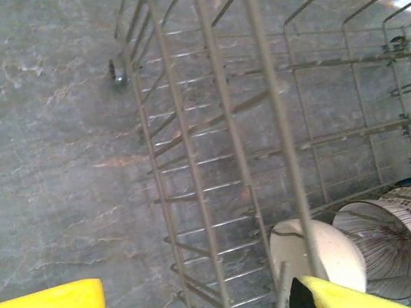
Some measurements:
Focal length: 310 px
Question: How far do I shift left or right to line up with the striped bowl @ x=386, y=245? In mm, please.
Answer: 232 to the right

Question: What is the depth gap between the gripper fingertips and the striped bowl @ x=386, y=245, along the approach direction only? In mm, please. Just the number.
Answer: 232

